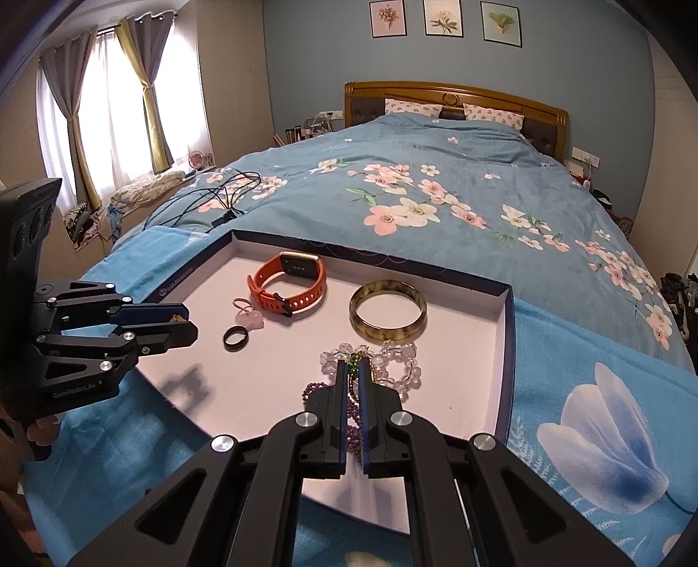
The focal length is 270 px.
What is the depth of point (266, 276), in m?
0.244
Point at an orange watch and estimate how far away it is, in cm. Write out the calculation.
Location: (299, 264)
Opposite edges: (255, 301), (323, 263)
Size in pixels = √((323 - 255)² + (301 - 263)²) = 78 px
Real size ≈ 6.7 cm
Depth = focal length · real size / size in pixels = 270 · 6.7 / 78 = 23.2 cm
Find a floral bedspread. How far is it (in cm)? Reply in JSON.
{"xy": [461, 196], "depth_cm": 63.6}
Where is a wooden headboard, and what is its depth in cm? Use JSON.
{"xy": [364, 99], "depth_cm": 173.0}
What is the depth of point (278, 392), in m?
0.167
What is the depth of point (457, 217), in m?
0.487
